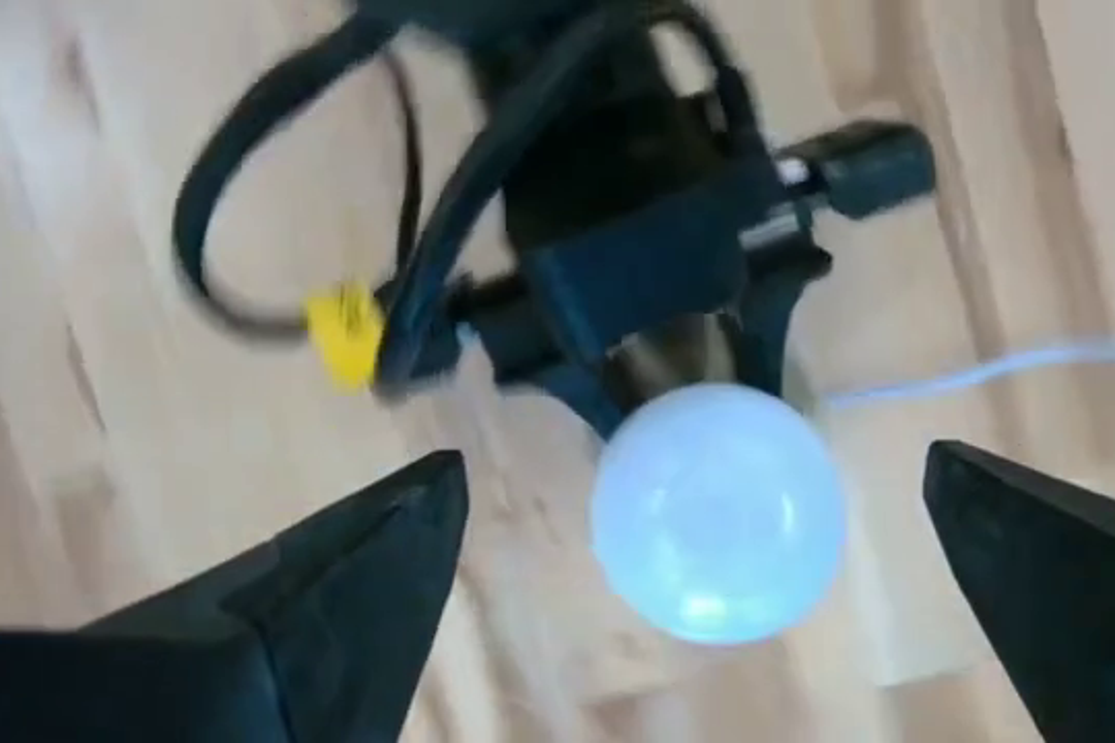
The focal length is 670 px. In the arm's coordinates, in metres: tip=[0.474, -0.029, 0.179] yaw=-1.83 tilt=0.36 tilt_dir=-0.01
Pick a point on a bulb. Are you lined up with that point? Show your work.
Bulb: pixel (719, 519)
Spot straight below the gripper: (700, 444)
Error right in the picture ≈ 0.005 m
Error up in the picture ≈ -0.018 m
Picture right, in the arm's axes = (cos(yaw), sin(yaw)) = (cos(-1.83), sin(-1.83)) = (-0.256, -0.967)
Picture up, in the arm's axes = (-sin(yaw), cos(yaw)) = (0.967, -0.256)
Move = error right · picture right + error up · picture up = 0.005 · (-0.256, -0.967) + (-0.018) · (0.967, -0.256) = (-0.019, 0.000) m
New position = tip + move = (0.474, -0.029) + (-0.019, 0.000) = (0.455, -0.029) m
Distance to move = √((-0.019)² + 0.000²) = 0.019 m
Lined up (within 0.02 m)? 0.019 < 0.02, so yes
